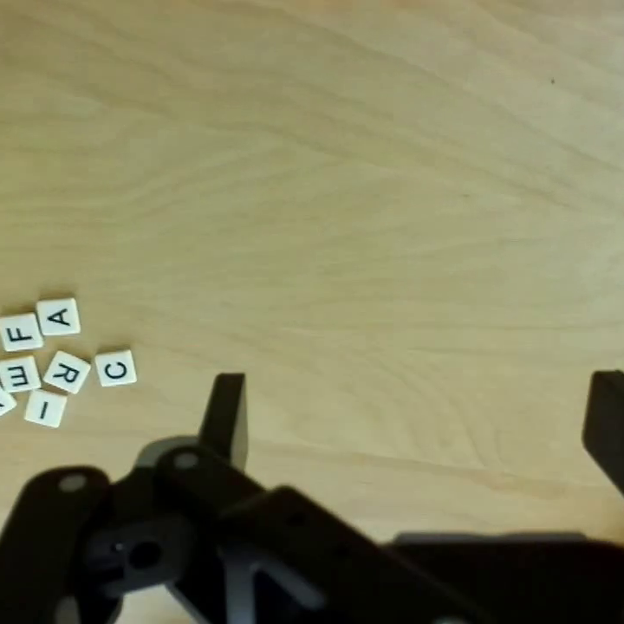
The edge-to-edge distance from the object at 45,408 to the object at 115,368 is 21 millimetres.
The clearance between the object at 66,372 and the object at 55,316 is 10 millimetres.
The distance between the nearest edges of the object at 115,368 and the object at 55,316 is 16 millimetres.
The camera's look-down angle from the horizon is 68°.
